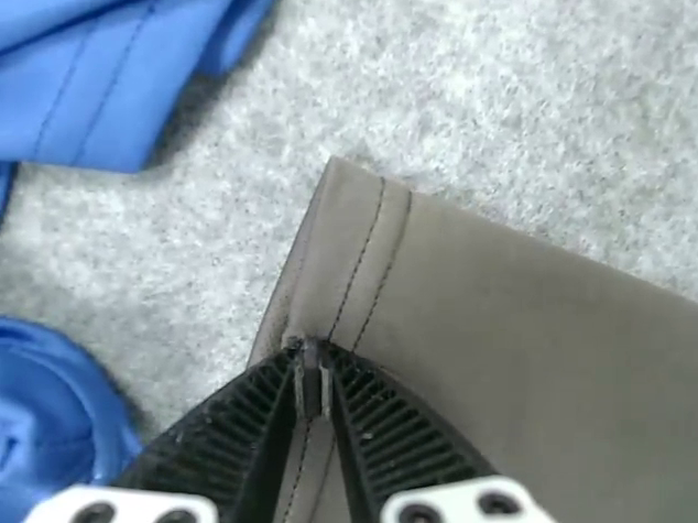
Find the depth of point [167, 404]. A rough figure will do.
Approximately 0.13 m

What's the z-distance of point [542, 182] from the camera? A rough figure will do.
Approximately 0.12 m

Let me know the depth of point [220, 40]. A rough figure will do.
Approximately 0.10 m

Estimate the distance from the camera to point [510, 111]. A rough figure will do.
Approximately 0.12 m

